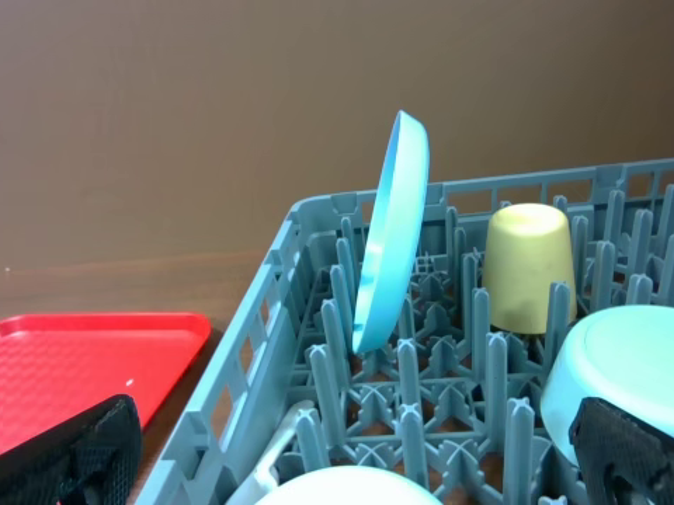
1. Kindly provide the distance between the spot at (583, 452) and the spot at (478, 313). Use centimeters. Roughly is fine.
22 centimeters
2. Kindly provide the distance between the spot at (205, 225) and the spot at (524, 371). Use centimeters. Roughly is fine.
46 centimeters
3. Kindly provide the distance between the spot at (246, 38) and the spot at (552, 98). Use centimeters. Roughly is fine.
36 centimeters
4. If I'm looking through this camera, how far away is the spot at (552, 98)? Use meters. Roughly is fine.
0.51 meters
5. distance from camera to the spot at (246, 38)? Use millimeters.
517 millimeters
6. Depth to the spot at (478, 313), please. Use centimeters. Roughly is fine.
30 centimeters
